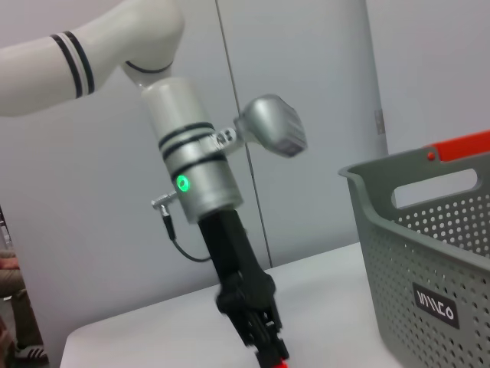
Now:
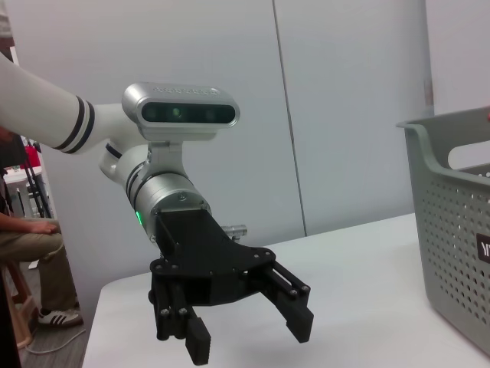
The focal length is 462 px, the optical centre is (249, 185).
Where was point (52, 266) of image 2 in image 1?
[25, 300]
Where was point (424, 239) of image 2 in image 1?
[372, 280]
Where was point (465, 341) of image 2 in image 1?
out of view
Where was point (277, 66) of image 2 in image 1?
[233, 104]
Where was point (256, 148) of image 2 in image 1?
hidden
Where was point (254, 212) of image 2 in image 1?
hidden
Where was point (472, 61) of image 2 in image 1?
[417, 94]
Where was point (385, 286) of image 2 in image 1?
[343, 321]
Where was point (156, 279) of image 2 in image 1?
moved
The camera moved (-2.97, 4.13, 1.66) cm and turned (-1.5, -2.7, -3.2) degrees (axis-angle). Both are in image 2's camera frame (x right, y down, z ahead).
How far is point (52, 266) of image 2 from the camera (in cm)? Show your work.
In image 1: (25, 300)
Lens distortion: small
Without the rotation = (25, 300) rotated by (1.5, 2.7, 3.2) degrees = (47, 273)
Shift in y = 273 − 266 = 7 px, too small to triangulate
Estimated depth ≈ 250.9 cm
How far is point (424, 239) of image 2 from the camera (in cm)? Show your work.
In image 1: (372, 280)
Lens distortion: small
Without the rotation = (372, 280) rotated by (1.5, 2.7, 3.2) degrees = (390, 276)
Shift in y = 276 − 239 = 37 px
Pixels from centre = 276 − 185 = 91 px
Depth = (focal length × move down − pixels from centre × move ahead) / shift = (462 × 4.13 − 91 × 1.66) / 37 = (1908.06 − 151.06) / 37 = 1757 / 37 = 47.5 cm
